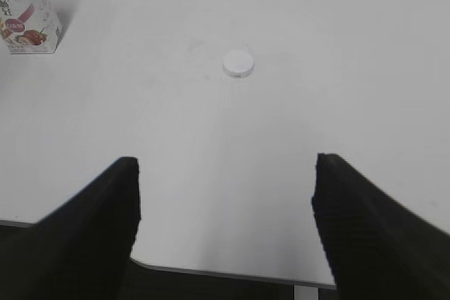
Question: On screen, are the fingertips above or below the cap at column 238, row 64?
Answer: The fingertips appear below the cap at column 238, row 64 in the picture.

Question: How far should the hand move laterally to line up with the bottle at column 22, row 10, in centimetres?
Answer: Just about 21.5 cm left.

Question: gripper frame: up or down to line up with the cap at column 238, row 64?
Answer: It's down.

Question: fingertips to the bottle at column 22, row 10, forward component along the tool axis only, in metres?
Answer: About 0.312 m, forward only.

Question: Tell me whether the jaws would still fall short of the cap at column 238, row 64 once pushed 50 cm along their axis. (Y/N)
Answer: N

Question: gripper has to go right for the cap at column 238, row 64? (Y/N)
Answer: Y

